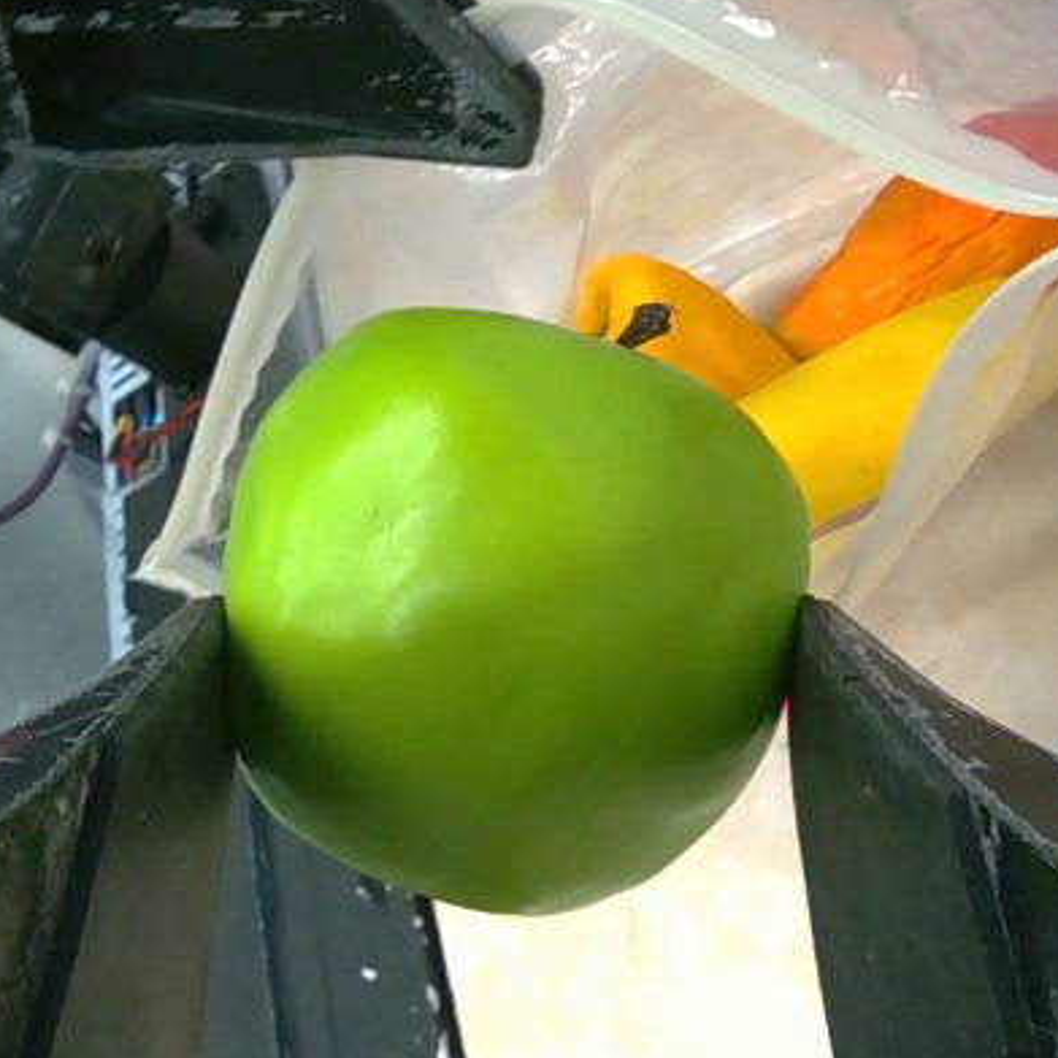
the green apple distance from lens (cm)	12
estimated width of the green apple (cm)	6
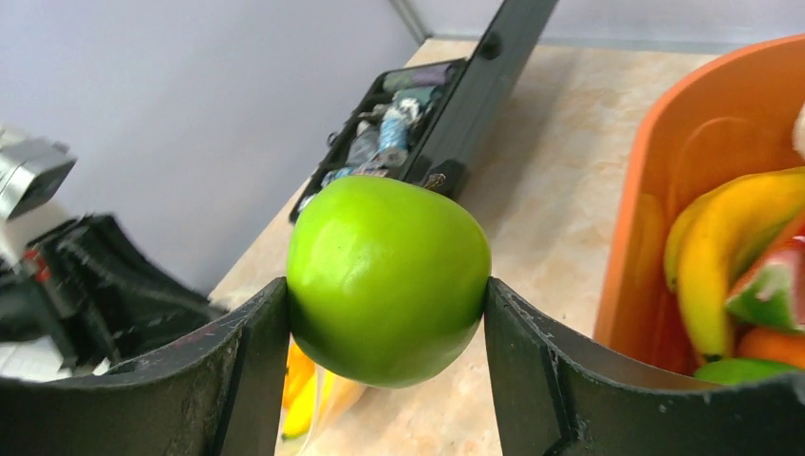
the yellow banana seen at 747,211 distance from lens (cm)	27
